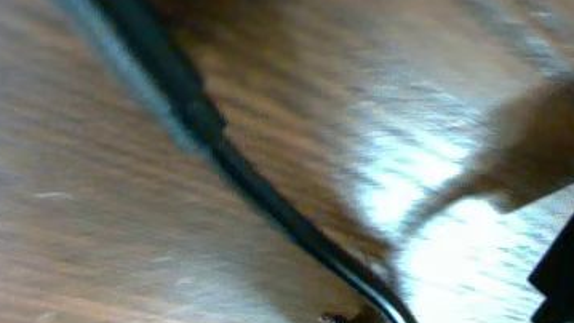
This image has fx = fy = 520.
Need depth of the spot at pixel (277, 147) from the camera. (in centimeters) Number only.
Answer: 6.7
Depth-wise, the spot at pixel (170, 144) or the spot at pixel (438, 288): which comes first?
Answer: spot at pixel (170, 144)
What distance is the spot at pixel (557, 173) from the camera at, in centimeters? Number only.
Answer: 7.3
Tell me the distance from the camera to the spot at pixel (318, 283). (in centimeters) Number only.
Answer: 8.4
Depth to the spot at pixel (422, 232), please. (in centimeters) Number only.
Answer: 7.8
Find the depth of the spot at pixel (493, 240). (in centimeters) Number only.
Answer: 8.1
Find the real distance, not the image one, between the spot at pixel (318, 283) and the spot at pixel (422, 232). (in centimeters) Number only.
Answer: 1.9
